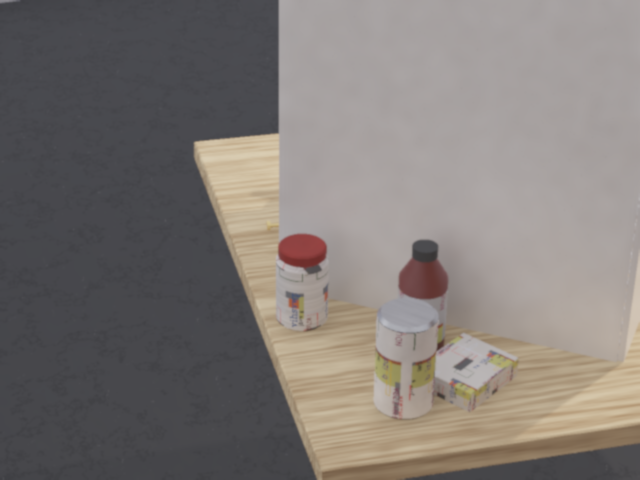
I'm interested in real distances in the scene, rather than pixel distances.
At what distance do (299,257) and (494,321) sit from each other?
0.247 meters

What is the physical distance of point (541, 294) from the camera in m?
1.756

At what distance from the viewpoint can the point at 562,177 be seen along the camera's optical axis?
167.4 centimetres

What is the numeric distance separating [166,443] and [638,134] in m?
1.364

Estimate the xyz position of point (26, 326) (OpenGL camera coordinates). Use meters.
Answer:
(-0.591, -0.174, -3.054)

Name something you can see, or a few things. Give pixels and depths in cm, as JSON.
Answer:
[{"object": "box", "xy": [471, 371], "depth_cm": 169.7}, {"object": "jar", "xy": [302, 282], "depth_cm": 176.6}]

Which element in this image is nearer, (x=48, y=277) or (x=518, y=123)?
(x=518, y=123)

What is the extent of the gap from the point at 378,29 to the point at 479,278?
0.321 metres

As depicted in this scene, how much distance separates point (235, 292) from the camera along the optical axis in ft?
10.412

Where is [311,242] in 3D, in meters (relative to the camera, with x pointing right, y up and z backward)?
(-0.010, -0.003, -1.781)

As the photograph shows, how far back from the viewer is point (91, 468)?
267.2 centimetres

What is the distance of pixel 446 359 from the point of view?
1.717m

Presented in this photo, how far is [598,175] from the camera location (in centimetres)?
165.7

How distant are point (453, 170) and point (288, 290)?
0.787 ft

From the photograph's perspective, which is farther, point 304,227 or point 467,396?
point 304,227

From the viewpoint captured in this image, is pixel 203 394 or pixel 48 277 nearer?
pixel 203 394

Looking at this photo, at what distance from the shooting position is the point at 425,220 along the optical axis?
1766mm

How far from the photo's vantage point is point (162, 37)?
4.333m
